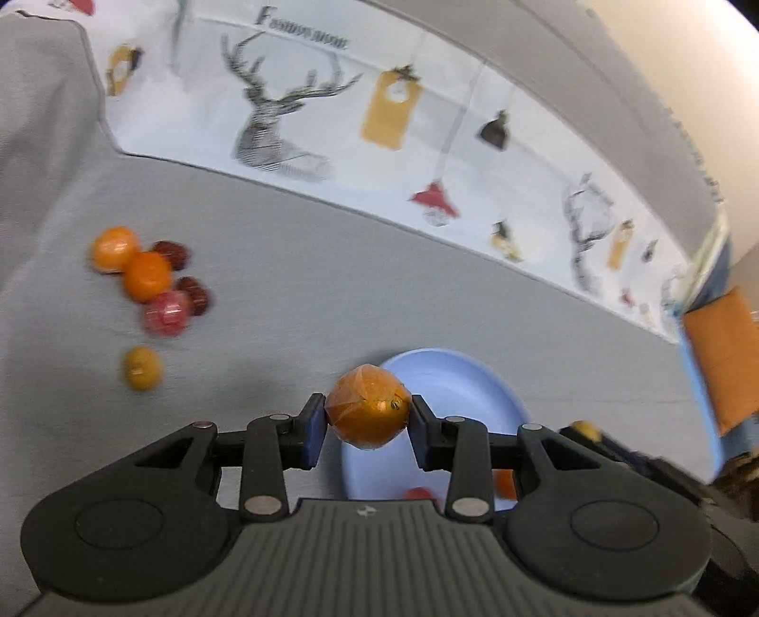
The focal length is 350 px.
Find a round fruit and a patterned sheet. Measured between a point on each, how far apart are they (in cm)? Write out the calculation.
Round fruit: pixel (369, 407), depth ≈ 13.3 cm
Patterned sheet: pixel (394, 123), depth ≈ 43.9 cm
Offset across the image ≈ 30.6 cm
Depth offset = 43.9 − 13.3 = 30.6 cm
Straight-line distance = √(offset across the image² + depth offset²) = √(30.6² + 30.6²) = 43.3 cm
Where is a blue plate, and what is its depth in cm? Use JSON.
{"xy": [479, 379], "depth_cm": 32.3}
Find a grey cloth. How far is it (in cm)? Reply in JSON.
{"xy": [294, 303], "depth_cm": 29.7}
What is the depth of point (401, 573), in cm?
4.4
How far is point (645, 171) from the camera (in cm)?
57.8
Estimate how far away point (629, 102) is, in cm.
46.6
